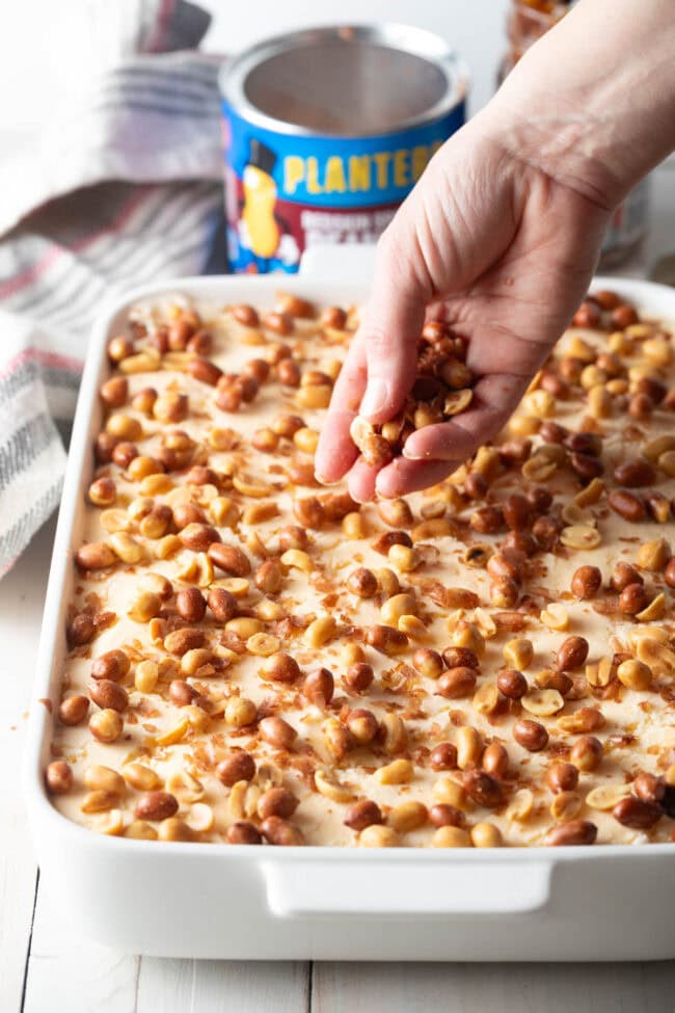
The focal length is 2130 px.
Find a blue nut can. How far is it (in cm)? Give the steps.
Pixel: (330, 136)
Opposite edges: (228, 236), (434, 34)
Span in pixels = √((434 − 228)² + (236 − 34)²) = 289 px
Real span ≈ 12.0 cm
Distance = focal length × real span ÷ span in pixels = 2130 × 12.0 ÷ 289 = 88.4 cm
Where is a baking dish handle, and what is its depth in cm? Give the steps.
Pixel: (406, 888)
Opposite edges: (267, 888), (549, 886)
Span in pixels = √((549 − 267)² + (888 − 886)²) = 282 px
Real span ≈ 8.3 cm
Distance = focal length × real span ÷ span in pixels = 2130 × 8.3 ÷ 282 = 62.7 cm
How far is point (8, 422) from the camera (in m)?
0.788
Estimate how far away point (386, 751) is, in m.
0.671
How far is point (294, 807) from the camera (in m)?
0.651
